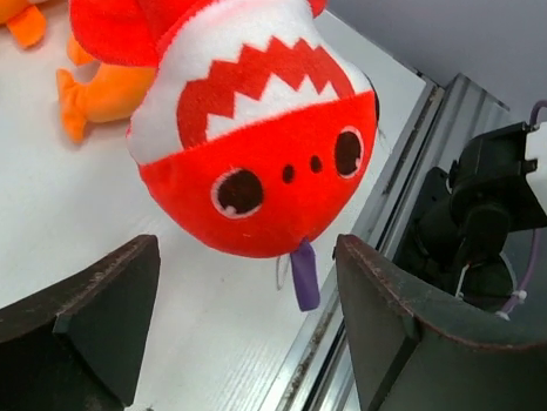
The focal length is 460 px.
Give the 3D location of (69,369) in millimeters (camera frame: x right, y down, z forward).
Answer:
(-37, 30, 84)

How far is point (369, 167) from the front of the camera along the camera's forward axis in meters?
0.517

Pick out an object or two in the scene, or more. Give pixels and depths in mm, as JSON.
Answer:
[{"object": "red shark", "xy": [250, 139], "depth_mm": 179}]

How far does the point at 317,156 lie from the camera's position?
188mm

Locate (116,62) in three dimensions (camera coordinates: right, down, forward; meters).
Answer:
(-0.071, -0.065, 0.204)

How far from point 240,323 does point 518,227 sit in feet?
0.787

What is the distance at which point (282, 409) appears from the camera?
14.09 inches

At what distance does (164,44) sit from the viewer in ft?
0.634

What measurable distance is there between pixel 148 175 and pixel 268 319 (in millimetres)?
218

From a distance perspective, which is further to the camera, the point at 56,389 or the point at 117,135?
the point at 117,135

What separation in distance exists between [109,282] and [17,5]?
1.340 feet

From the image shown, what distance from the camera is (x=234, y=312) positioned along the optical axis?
14.91 inches

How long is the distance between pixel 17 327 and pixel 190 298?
0.301 m

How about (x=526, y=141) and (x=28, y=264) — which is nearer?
(x=28, y=264)

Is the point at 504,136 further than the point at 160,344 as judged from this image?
Yes

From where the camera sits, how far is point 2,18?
40.2 centimetres

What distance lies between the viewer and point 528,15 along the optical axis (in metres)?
0.567

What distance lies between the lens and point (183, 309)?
14.35 inches
